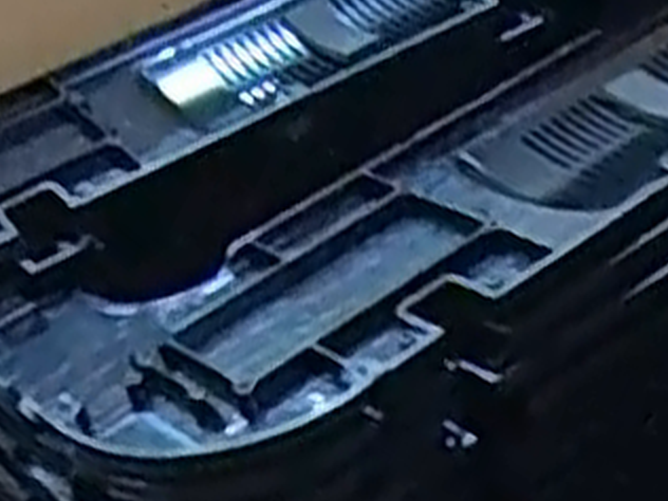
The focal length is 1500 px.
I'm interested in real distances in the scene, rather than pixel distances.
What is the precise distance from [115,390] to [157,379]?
0.67 inches

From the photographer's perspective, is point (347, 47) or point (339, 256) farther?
point (347, 47)

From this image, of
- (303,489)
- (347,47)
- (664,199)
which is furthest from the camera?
(347,47)

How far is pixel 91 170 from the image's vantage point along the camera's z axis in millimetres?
612

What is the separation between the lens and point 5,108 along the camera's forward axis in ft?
2.207

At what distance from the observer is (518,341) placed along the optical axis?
524mm

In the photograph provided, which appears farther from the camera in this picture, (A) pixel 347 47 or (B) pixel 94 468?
(A) pixel 347 47

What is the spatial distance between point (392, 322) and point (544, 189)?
11.4 centimetres

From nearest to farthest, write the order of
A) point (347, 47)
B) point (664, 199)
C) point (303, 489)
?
point (303, 489)
point (664, 199)
point (347, 47)

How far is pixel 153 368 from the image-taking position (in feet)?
1.726

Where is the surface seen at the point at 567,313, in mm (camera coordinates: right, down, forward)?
(83, 23, 533)

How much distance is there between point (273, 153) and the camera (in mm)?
644

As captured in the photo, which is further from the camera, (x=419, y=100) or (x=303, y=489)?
(x=419, y=100)

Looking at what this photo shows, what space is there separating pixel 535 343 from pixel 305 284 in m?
0.088

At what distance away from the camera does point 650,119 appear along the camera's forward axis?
2.095 feet

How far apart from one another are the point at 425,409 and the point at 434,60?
206mm

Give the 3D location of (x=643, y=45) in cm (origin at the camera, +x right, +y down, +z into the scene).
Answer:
(13.7, -9.1, 67.5)

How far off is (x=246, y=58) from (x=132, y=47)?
0.196ft

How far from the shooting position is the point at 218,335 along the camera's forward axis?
0.542 meters

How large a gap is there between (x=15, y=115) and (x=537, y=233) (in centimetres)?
25.3

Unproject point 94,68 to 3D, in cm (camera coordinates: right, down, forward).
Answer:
(-10.9, -8.3, 68.9)

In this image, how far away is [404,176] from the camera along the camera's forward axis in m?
0.607

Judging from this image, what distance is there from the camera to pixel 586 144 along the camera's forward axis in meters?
0.629
